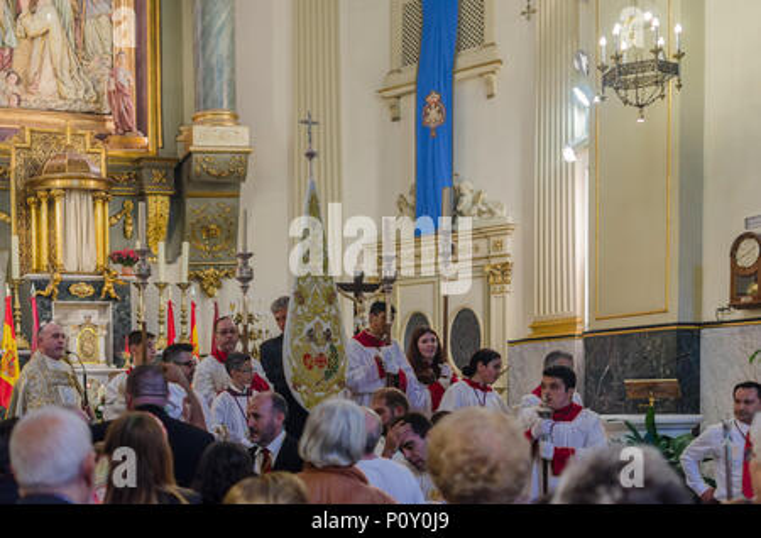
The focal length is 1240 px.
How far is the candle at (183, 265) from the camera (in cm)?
987.5
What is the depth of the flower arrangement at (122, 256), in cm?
1246.1
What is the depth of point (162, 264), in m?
9.426
